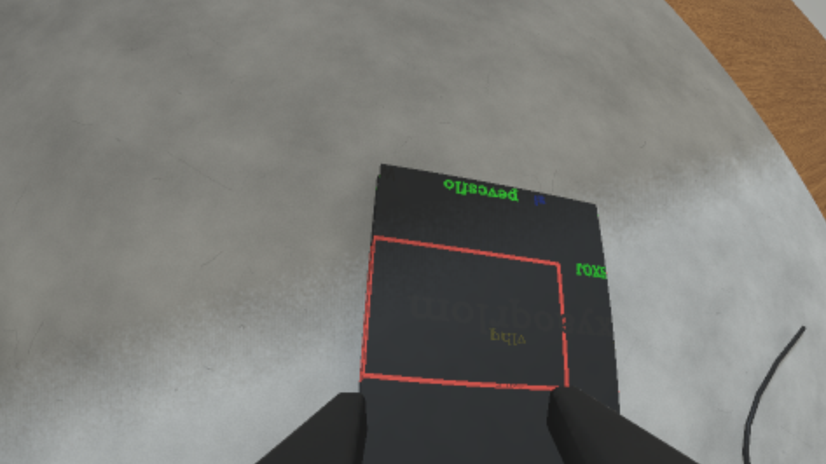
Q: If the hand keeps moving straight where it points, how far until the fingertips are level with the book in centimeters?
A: 8.1cm.
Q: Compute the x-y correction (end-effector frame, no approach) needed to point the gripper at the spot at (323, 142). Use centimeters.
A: 5.6cm to the left; 6.2cm up.
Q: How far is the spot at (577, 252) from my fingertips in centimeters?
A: 14.7cm.
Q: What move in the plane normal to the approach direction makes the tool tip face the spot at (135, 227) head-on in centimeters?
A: 13.9cm to the left; 2.9cm up.
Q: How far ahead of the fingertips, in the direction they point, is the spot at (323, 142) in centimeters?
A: 15.0cm.
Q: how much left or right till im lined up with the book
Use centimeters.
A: 1.5cm to the right.
